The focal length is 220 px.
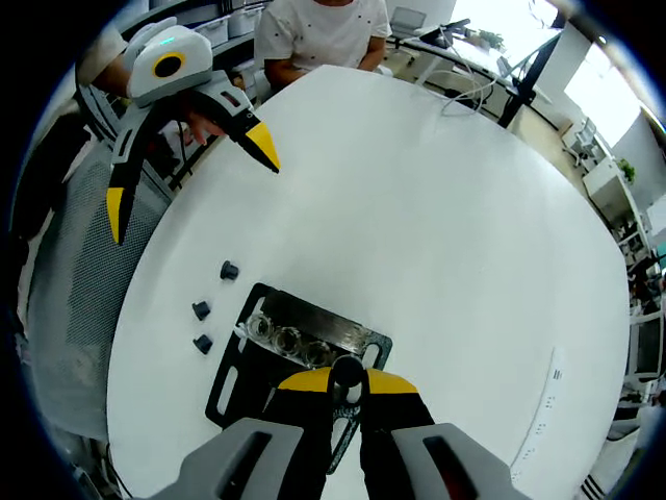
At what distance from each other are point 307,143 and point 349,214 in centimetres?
12.6

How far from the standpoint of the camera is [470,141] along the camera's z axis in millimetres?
293

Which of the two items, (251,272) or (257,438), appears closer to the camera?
(257,438)

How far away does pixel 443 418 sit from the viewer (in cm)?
16.3

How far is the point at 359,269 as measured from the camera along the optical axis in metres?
0.209

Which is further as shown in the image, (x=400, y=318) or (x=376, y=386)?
(x=400, y=318)

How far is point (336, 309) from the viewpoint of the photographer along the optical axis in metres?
0.195

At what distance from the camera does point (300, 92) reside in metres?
0.312

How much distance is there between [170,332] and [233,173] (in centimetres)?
20.6

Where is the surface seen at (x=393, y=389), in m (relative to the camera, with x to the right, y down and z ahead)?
(0.023, 0.057, 0.086)

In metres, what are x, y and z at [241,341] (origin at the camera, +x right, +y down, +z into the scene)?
(-0.091, 0.070, 0.176)

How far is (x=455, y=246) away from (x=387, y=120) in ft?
0.733

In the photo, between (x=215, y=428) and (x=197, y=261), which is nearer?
(x=215, y=428)

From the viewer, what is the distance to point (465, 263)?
0.217m

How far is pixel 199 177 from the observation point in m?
0.238

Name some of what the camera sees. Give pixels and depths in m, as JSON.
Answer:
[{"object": "dark rubber stopper", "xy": [349, 371], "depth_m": 0.110}, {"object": "dark vise", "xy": [234, 378], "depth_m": 0.164}]

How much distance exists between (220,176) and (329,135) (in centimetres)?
15.7

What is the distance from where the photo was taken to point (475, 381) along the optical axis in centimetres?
17.6
